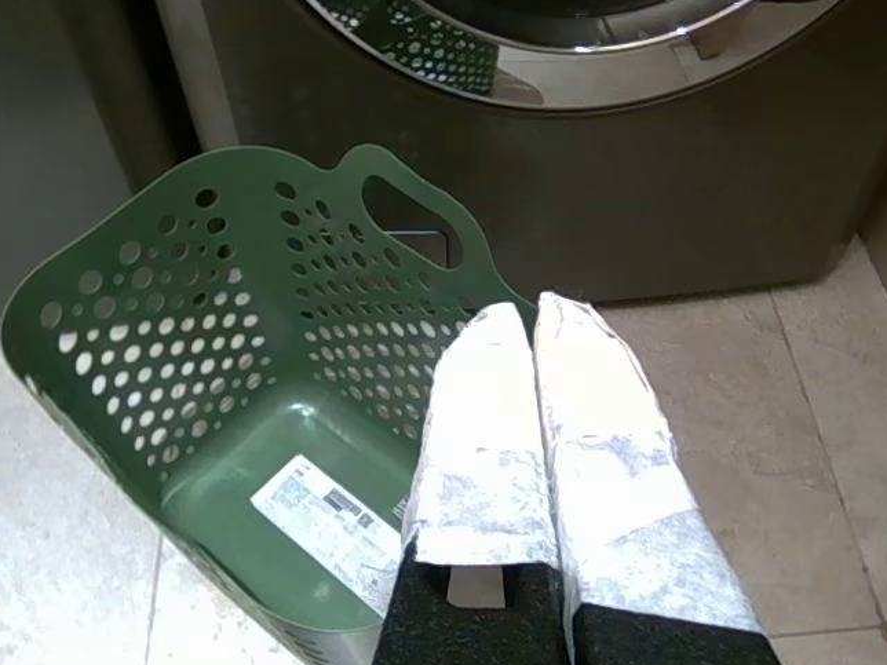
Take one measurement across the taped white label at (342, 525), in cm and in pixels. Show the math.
Actual size ≈ 6.6 cm
Edge pixels: (314, 558), (361, 504)
Size in pixels = √((361 − 314)² + (558 − 504)²) = 72 px
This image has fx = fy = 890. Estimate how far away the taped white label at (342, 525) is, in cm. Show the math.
Distance from the camera = focal length × actual size / size in pixels = 890 × 6.6 / 72 = 81.6 cm
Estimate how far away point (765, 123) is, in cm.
77.1
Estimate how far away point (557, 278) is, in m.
0.926
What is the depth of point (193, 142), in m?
0.841
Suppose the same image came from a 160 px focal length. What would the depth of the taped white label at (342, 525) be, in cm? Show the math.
Distance from the camera = focal length × actual size / size in pixels = 160 × 6.6 / 72 = 14.7 cm
